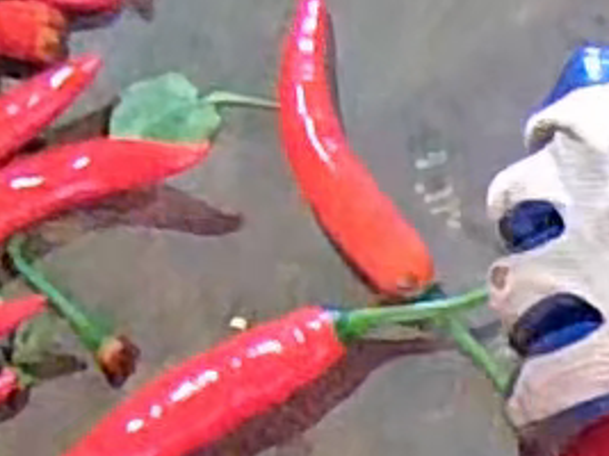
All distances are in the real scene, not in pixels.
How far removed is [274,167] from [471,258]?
0.066 metres

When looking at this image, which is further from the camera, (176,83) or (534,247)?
(176,83)

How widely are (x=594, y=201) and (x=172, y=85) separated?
164mm

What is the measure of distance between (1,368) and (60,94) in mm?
84

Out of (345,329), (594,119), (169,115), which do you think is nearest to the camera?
(594,119)

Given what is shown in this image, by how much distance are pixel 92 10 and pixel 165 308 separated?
3.95 inches

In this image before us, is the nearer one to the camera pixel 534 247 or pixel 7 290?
pixel 534 247

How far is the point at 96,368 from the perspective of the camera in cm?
40.1

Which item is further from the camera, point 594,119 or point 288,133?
point 288,133

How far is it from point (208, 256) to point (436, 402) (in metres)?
0.082

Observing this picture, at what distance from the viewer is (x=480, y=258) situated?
397 millimetres

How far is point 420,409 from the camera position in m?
0.381

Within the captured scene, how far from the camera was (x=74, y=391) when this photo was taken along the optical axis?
1.317 ft

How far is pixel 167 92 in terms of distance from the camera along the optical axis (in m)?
0.426

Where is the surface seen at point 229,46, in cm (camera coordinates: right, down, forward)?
(-2.3, -5.7, 43.2)

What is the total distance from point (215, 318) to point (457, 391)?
7.5 cm

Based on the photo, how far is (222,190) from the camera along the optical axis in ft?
1.355

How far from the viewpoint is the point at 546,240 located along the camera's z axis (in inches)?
12.86

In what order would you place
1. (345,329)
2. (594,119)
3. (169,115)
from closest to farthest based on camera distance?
(594,119) → (345,329) → (169,115)

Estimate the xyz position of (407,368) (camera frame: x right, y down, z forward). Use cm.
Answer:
(2.9, 4.0, 38.7)

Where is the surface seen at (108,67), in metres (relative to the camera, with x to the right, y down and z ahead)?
(-0.060, -0.050, 0.428)

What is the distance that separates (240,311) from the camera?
1.318 ft

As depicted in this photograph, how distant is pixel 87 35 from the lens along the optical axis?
0.433m
